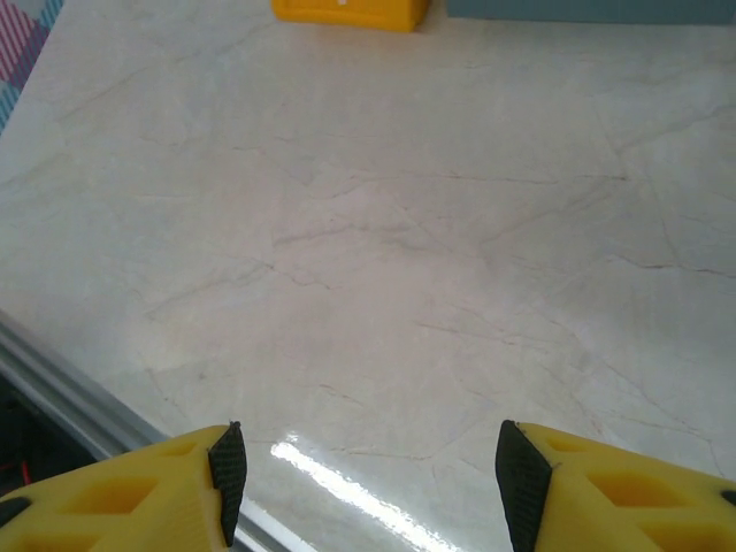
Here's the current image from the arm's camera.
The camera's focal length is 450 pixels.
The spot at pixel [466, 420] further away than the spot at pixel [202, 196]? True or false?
False.
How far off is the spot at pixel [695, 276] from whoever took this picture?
Close to 9.2 inches.
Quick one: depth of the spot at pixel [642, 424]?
Depth: 9.1 inches.
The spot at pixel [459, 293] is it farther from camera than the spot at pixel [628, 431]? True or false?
True.
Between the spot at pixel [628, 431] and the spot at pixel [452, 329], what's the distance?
Roughly 4.2 inches.
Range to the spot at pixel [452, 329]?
About 10.9 inches.
